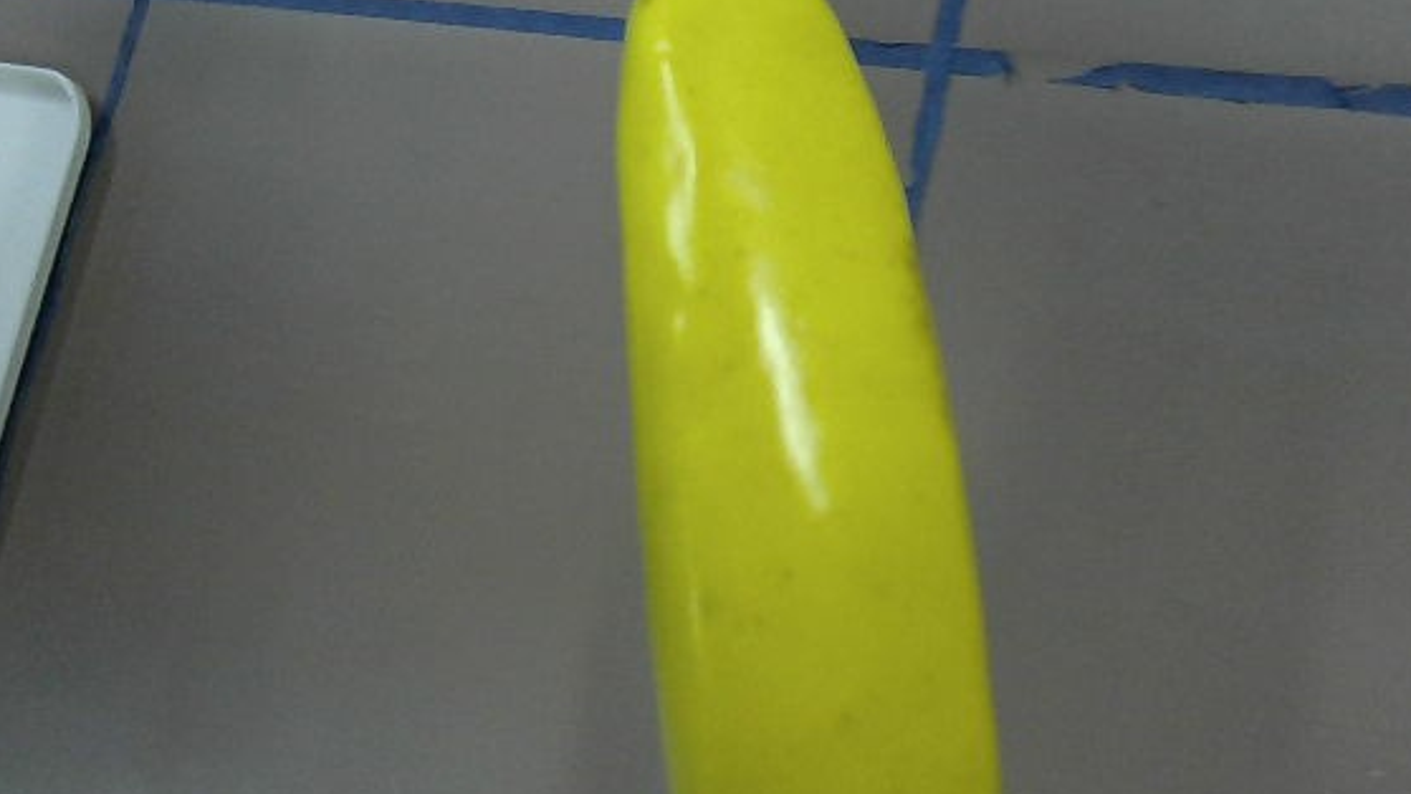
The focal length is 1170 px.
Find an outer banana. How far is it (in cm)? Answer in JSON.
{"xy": [810, 565], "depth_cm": 12.1}
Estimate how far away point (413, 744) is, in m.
0.44
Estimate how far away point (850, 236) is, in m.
0.14
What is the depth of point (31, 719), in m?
0.51
